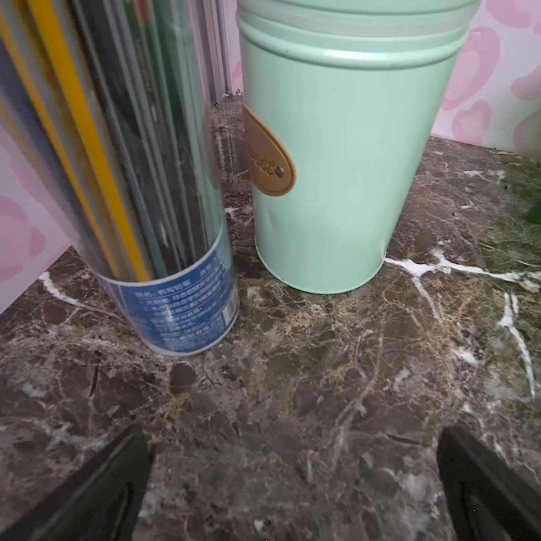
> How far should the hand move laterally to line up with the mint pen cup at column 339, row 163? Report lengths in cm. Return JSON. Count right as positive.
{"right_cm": 1.9}
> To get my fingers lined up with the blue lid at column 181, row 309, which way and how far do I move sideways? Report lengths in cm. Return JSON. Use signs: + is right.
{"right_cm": -5.8}
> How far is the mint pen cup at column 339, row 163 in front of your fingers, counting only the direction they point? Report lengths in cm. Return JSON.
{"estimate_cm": 8.2}
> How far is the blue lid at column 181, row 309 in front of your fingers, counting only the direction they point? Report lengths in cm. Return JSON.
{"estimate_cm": 6.4}
